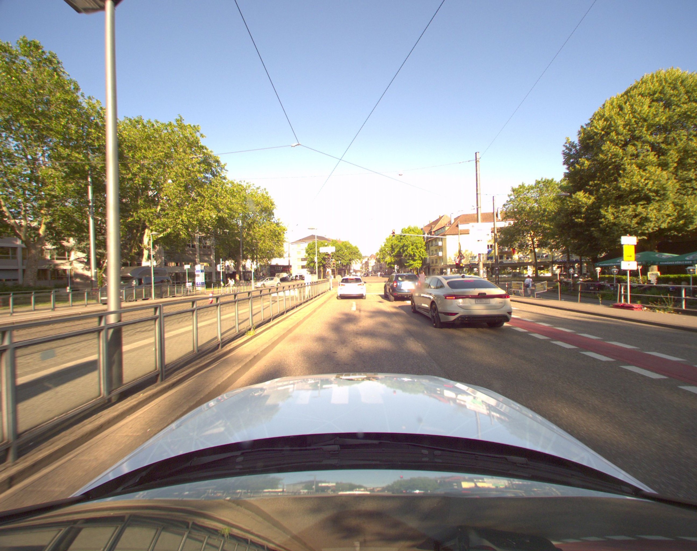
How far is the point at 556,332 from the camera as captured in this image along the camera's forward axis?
659 centimetres

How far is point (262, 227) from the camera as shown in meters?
51.3

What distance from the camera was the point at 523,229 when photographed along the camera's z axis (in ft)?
141

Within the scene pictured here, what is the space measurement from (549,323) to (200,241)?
197ft

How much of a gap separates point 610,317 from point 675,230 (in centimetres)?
2115

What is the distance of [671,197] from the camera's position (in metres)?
19.8

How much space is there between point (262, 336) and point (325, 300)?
8845 mm

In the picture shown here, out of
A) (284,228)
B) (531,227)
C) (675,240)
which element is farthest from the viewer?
(284,228)

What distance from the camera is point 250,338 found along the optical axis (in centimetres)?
573

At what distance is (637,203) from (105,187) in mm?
31693

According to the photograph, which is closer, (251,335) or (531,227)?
(251,335)

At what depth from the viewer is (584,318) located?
8.75m

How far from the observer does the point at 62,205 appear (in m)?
26.4

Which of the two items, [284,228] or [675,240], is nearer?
[675,240]

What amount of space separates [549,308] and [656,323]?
3.83 meters

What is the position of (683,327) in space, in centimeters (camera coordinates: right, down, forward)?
(882, 142, 697)

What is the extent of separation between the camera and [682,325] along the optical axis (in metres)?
7.08

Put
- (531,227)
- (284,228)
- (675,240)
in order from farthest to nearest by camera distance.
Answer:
(284,228) > (531,227) > (675,240)

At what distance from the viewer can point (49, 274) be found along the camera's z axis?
40.5 meters

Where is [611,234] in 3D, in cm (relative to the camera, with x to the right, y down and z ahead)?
(2180, -327, 2204)

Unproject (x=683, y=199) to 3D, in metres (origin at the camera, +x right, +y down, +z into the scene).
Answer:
(25.10, -5.60, 19.85)

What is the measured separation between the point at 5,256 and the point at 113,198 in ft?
189

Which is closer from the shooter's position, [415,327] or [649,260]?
[415,327]
